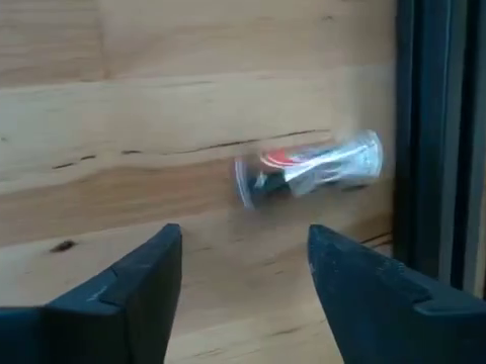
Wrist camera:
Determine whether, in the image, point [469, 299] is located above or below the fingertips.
below
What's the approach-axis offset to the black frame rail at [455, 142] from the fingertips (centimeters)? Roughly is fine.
2 cm
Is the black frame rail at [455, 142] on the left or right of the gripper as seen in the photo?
right
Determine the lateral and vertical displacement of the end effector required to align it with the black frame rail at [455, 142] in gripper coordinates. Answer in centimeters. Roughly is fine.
7 cm right, 3 cm up
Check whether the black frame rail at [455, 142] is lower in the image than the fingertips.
no
